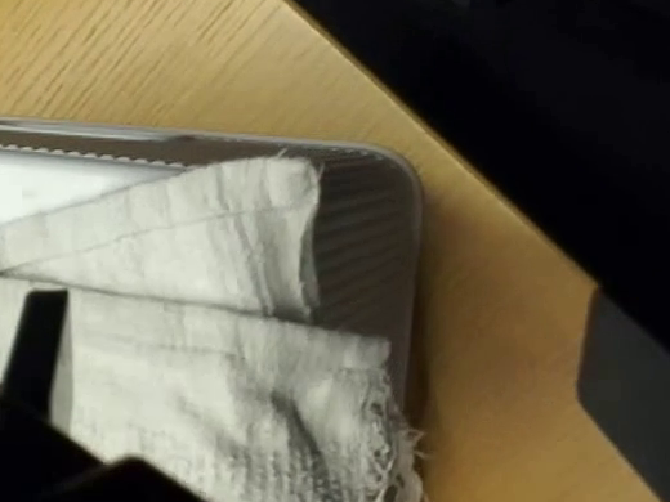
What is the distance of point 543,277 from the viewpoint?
0.410 metres

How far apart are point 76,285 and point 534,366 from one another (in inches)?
8.14

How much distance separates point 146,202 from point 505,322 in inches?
7.71

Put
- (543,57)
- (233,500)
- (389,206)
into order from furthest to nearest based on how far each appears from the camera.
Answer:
(543,57)
(389,206)
(233,500)

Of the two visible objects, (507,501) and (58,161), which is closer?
(58,161)

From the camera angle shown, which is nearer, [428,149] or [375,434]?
[375,434]

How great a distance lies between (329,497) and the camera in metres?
0.286

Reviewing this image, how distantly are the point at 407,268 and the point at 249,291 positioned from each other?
15.1 centimetres

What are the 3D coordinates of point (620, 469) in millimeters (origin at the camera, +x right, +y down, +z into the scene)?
(111, 87, 406)

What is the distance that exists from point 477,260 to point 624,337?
0.258m

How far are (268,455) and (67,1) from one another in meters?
0.289

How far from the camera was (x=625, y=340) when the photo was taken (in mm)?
160

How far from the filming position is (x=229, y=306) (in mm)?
272

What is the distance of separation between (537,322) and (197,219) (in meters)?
0.191

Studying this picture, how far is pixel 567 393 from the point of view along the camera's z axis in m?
0.410

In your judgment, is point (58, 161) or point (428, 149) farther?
point (428, 149)

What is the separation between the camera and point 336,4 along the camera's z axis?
4.038 ft

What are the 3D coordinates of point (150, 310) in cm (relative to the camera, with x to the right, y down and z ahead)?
(-5.4, 1.8, 27.3)

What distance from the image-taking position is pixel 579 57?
115.1 cm

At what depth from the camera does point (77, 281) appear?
0.942 ft

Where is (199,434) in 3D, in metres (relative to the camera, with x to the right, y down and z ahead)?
(-0.039, 0.053, 0.270)

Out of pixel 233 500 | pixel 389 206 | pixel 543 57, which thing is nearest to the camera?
pixel 233 500

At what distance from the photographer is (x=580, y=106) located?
1154 millimetres
